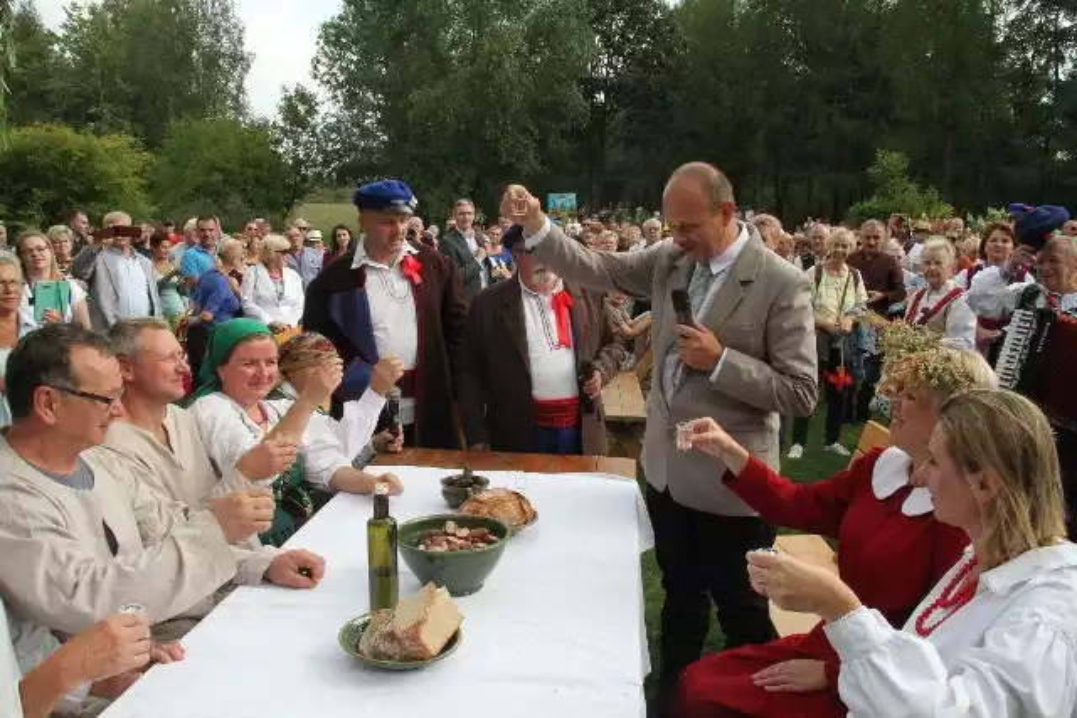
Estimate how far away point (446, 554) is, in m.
2.02
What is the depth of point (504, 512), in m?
2.48
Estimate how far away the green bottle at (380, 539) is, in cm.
196.8
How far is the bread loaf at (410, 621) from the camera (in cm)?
173.4
